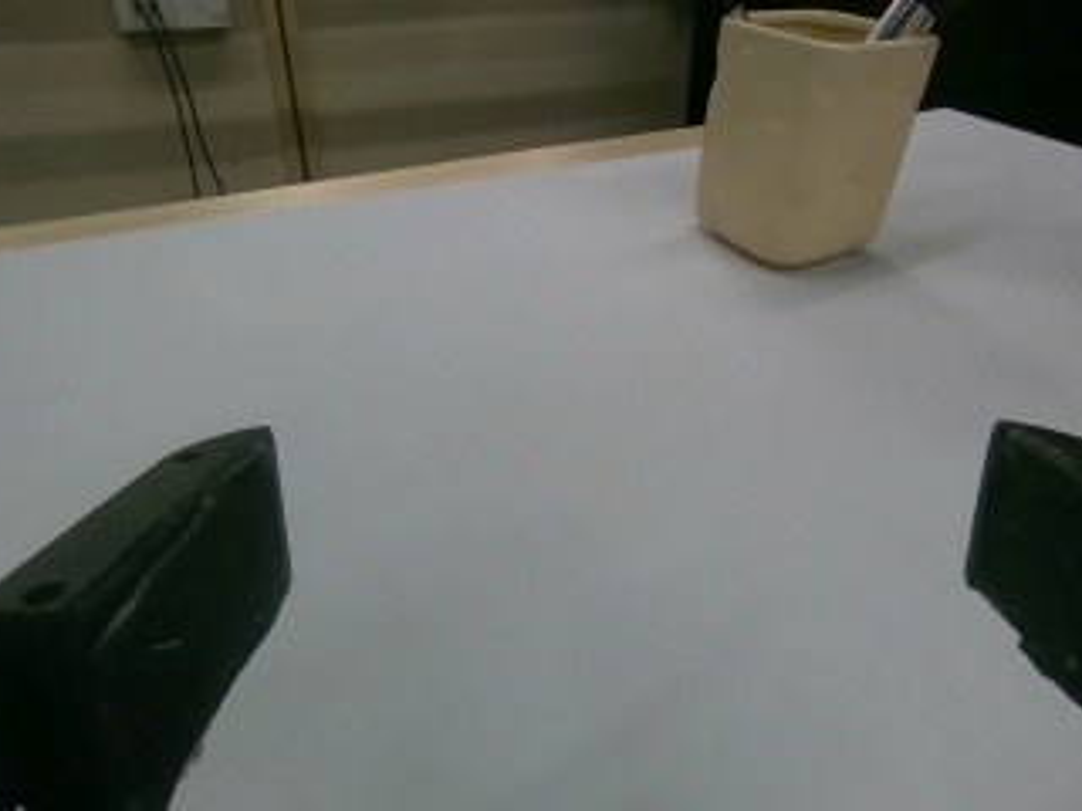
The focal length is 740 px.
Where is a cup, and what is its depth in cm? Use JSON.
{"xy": [816, 92], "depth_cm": 32.4}
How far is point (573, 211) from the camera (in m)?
0.43
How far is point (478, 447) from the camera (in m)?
0.26
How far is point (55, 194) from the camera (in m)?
1.25
